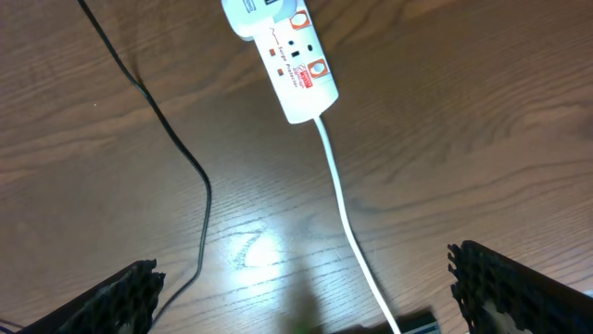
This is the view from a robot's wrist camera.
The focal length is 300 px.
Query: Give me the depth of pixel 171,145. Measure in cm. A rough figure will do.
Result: ~37 centimeters
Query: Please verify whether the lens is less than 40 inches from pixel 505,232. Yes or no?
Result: yes
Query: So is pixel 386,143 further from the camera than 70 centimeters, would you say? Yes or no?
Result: no
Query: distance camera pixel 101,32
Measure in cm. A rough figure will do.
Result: ~33 centimeters
